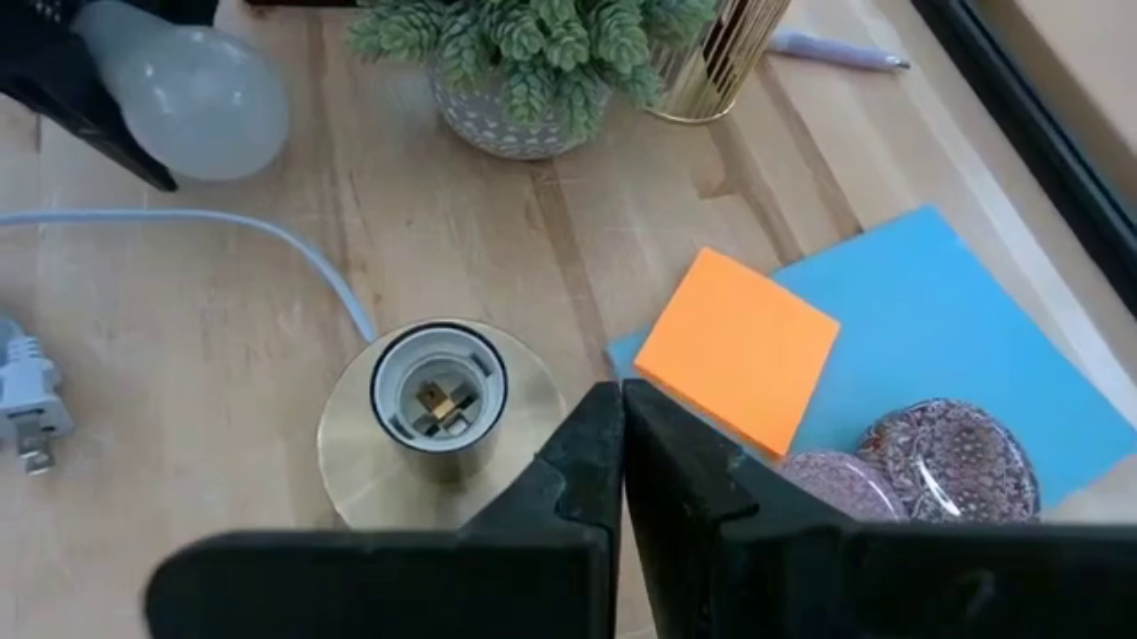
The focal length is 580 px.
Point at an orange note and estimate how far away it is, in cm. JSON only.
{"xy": [738, 362], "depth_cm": 26.0}
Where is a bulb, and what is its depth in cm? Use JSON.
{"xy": [201, 93], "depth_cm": 20.8}
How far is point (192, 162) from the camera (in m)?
0.219
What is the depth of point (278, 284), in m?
0.255
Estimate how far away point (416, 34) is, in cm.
21.5
